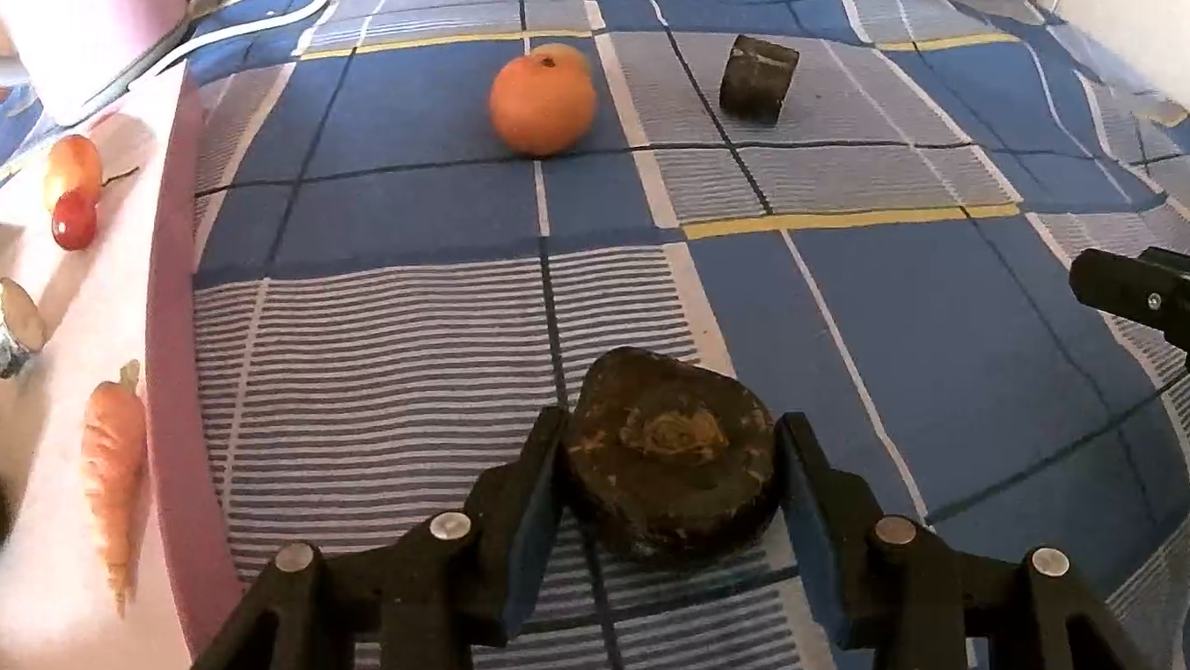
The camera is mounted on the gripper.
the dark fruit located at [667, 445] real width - 4.2 centimeters
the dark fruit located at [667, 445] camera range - 9.7 centimeters
